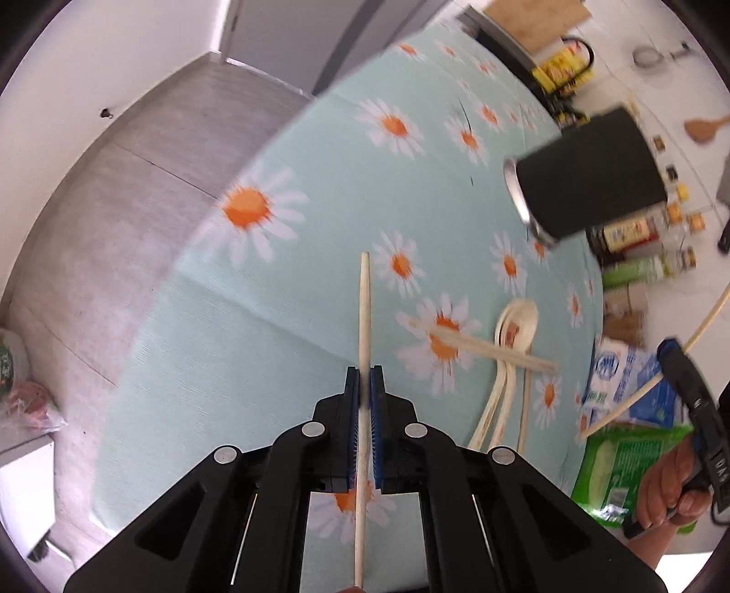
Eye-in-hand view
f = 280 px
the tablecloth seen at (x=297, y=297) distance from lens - 0.13 m
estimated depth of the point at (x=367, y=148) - 0.17 m
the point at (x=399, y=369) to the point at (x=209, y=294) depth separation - 0.04 m
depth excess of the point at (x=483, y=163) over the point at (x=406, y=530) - 0.10 m
